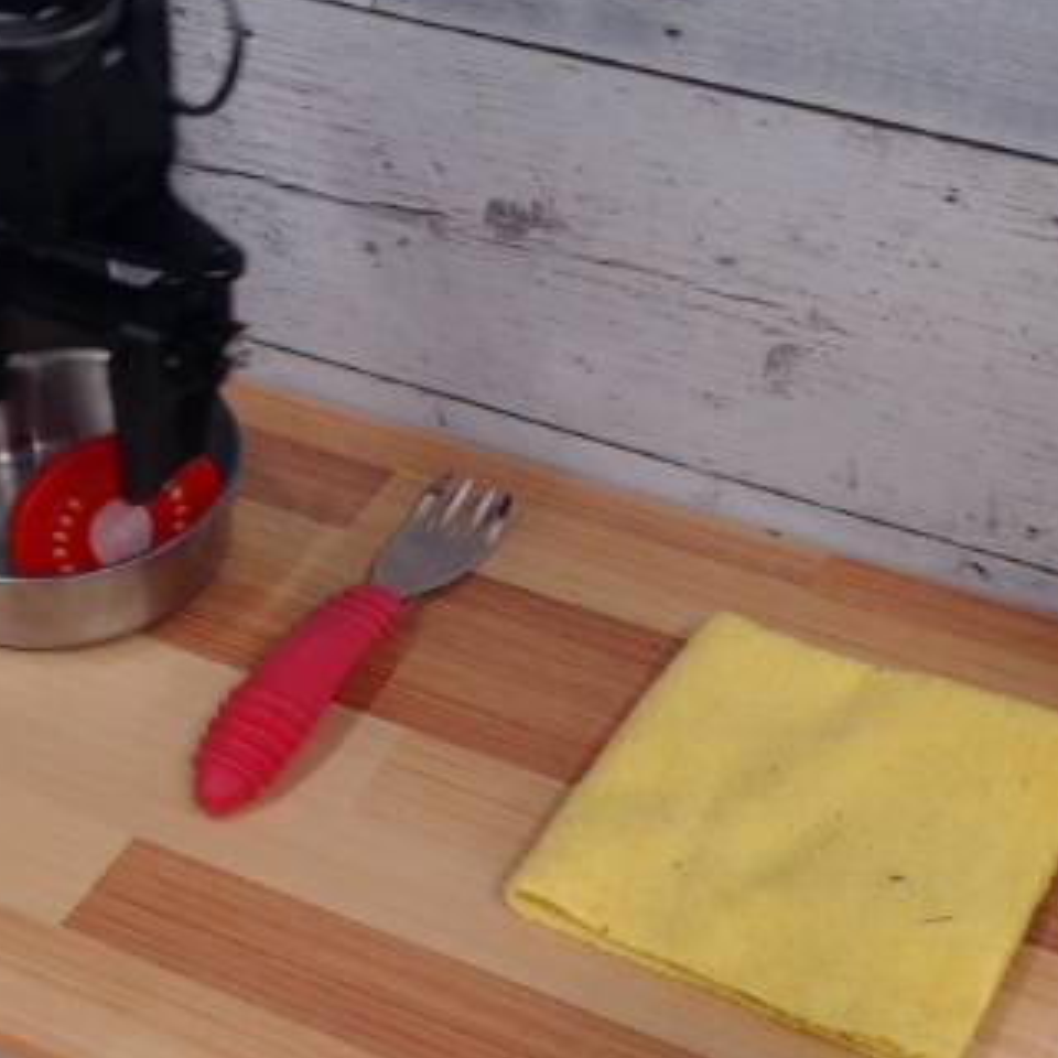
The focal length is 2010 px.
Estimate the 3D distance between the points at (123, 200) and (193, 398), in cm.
4.9
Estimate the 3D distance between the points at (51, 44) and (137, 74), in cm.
3.7
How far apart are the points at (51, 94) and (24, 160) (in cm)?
1.8
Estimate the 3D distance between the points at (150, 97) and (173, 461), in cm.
8.2
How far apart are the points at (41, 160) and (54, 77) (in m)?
0.02
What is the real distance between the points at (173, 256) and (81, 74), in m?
0.04
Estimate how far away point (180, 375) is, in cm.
44.5
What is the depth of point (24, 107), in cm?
41.3
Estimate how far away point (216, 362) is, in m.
0.44
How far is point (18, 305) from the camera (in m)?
0.46
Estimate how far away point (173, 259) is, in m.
0.43
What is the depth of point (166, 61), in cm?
44.2
